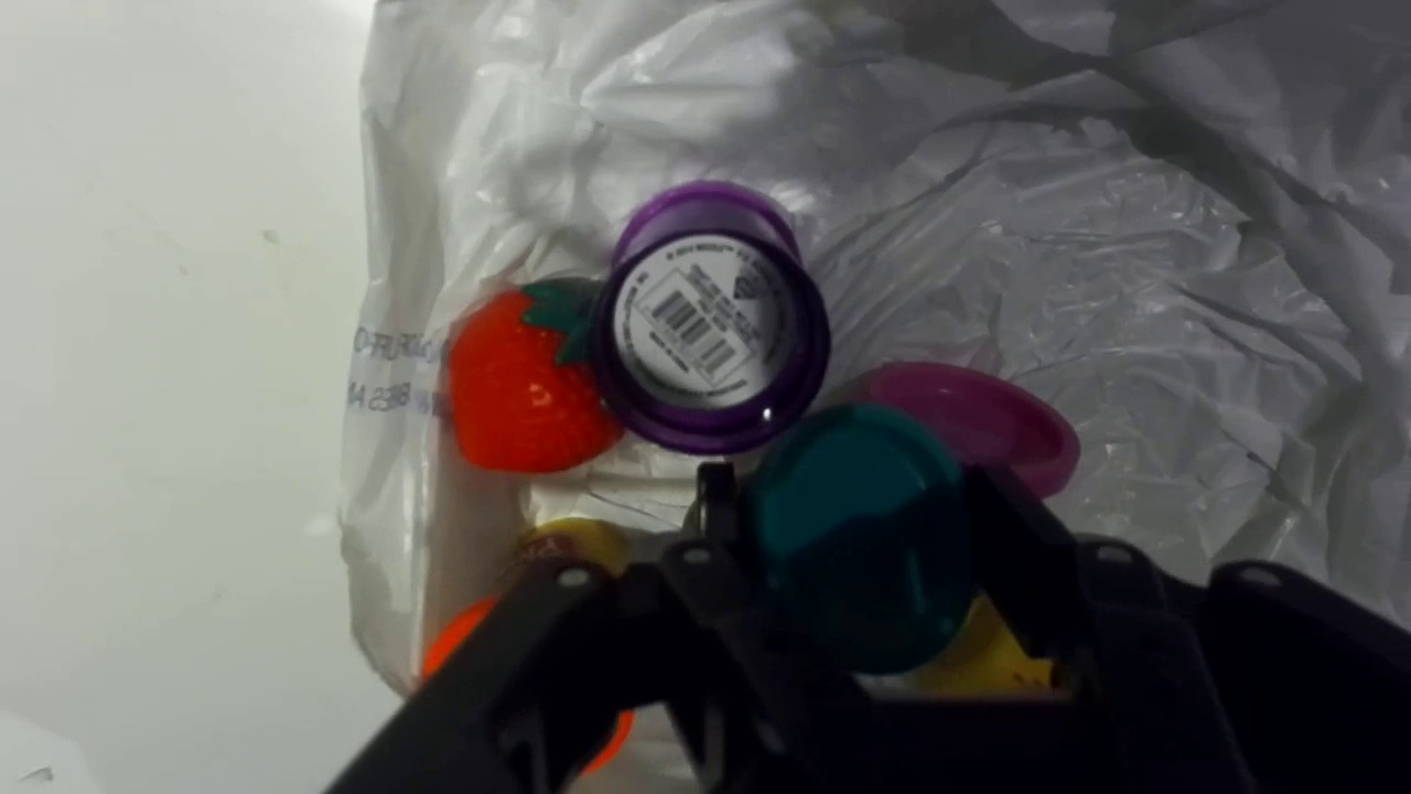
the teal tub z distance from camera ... 6 inches
